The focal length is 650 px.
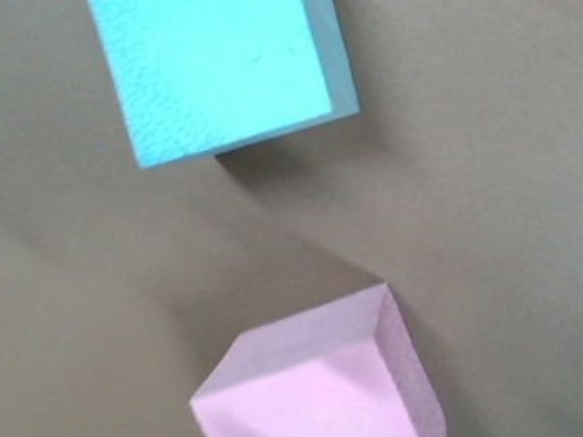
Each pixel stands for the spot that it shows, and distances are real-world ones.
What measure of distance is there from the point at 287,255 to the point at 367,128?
5.7cm

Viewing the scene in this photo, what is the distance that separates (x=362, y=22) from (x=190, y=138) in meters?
0.083

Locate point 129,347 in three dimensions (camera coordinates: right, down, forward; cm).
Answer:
(-6.7, 5.4, 27.0)

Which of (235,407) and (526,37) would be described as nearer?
(235,407)

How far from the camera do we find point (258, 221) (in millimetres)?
250

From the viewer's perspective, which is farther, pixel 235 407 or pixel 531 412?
pixel 531 412

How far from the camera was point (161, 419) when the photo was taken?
0.274 meters

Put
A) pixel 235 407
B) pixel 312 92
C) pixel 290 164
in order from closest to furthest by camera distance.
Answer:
pixel 312 92 < pixel 235 407 < pixel 290 164

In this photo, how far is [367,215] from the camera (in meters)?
0.241

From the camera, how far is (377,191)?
0.784 feet

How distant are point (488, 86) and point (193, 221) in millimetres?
120

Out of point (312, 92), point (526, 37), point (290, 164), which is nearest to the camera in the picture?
point (312, 92)

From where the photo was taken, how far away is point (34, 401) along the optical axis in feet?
0.931

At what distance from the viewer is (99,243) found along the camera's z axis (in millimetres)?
264

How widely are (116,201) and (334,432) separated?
4.99 inches

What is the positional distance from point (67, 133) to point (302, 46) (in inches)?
4.86

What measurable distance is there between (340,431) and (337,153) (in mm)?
99

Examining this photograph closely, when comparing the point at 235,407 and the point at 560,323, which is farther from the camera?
the point at 560,323

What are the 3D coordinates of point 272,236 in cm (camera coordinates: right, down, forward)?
(-0.7, 0.7, 25.0)

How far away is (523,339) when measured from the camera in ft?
0.784

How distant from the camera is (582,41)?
8.54 inches

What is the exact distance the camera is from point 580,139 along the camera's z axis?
0.223 m

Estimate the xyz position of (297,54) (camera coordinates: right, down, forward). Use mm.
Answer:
(2, -44, 175)
